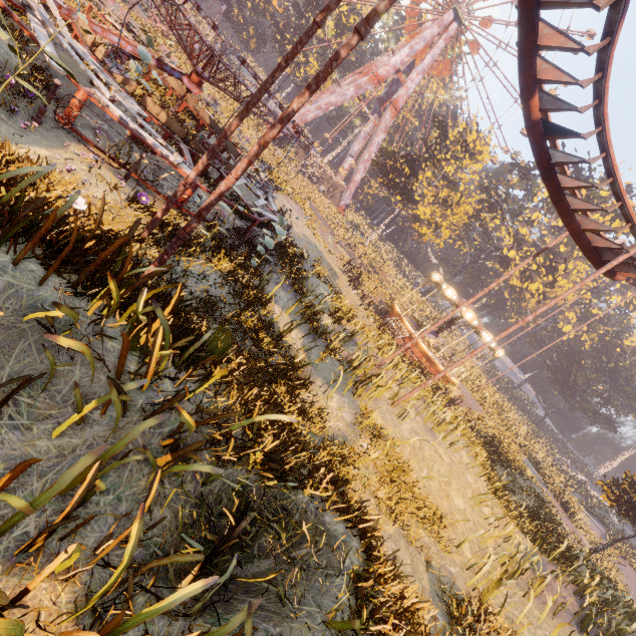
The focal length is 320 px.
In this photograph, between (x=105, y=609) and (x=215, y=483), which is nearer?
(x=105, y=609)

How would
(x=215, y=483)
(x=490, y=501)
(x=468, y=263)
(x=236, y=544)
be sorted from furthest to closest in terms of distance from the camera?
(x=468, y=263), (x=490, y=501), (x=236, y=544), (x=215, y=483)

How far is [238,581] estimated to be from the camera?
411 centimetres

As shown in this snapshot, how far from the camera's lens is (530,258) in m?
12.0

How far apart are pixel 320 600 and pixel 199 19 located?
78.0m

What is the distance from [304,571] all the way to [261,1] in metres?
70.1

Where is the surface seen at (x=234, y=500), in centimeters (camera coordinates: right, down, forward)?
(-103, 225, 395)

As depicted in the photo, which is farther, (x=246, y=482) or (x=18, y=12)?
(x=18, y=12)

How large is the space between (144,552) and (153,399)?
1411 mm

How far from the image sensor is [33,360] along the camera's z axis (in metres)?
3.21

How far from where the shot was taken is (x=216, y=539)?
3579 millimetres

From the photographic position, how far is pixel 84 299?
380 cm

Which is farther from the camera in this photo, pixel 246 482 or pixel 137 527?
pixel 246 482

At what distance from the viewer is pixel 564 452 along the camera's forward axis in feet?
183

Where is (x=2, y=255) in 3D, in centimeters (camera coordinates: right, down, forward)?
(-319, -63, 324)

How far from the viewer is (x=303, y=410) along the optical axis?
839 centimetres

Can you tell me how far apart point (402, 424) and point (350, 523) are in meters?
7.54

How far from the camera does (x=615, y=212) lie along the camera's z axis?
42.5 metres

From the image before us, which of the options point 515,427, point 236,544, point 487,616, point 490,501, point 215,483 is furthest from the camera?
point 515,427

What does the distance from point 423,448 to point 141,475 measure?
10489mm

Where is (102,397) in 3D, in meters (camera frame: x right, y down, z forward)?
(-1.92, 0.71, 2.87)

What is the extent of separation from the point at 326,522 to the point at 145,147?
12766 millimetres

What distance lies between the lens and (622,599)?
13212 mm
